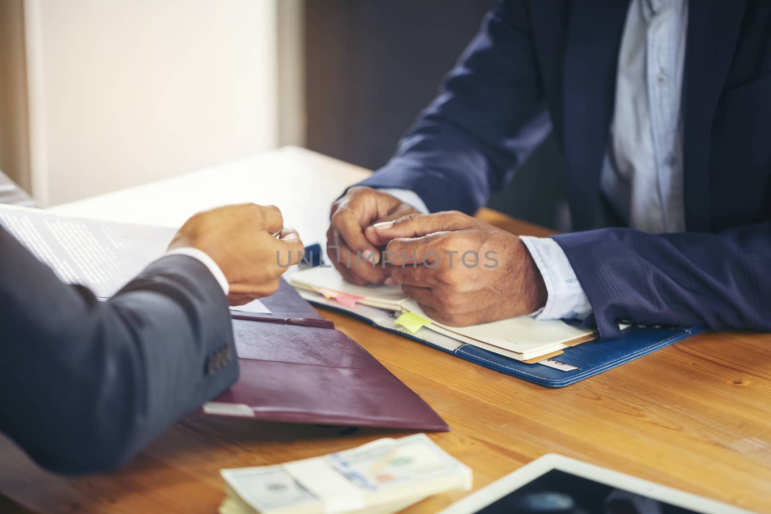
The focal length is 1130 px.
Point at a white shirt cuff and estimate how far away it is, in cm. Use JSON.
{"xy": [557, 281], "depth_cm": 102.2}
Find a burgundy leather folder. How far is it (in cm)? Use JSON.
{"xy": [313, 375], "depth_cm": 87.3}
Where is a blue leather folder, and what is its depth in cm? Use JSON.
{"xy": [574, 355], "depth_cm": 98.5}
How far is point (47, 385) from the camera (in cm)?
71.6
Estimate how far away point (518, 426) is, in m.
0.877
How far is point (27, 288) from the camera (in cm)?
71.1
